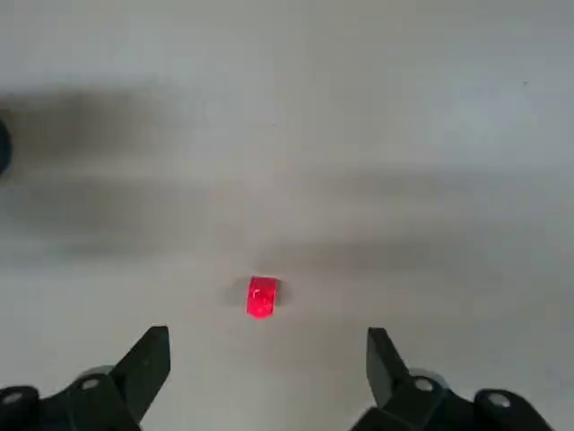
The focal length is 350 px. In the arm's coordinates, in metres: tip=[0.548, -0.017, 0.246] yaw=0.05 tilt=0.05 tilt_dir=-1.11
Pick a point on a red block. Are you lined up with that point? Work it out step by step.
Red block: at (262, 295)
Going straight down, the gripper lands at: (280, 226)
Gap right in the picture ≈ -0.022 m
Gap up in the picture ≈ -0.076 m
Picture right, in the arm's axes = (cos(yaw), sin(yaw)) = (cos(0.05), sin(0.05)) = (0.999, 0.050)
Picture up, in the arm's axes = (-sin(yaw), cos(yaw)) = (-0.050, 0.999)
Move = gap right · picture right + gap up · picture up = -0.022 · (0.999, 0.050) + (-0.076) · (-0.050, 0.999) = (-0.018, -0.077) m
Goal = tip + move = (0.548, -0.017) + (-0.018, -0.077) = (0.530, -0.094) m
Length of the move = √((-0.018)² + (-0.077)²) = 0.079 m
Lined up (within 0.02 m)? 0.079 ≥ 0.02, so no
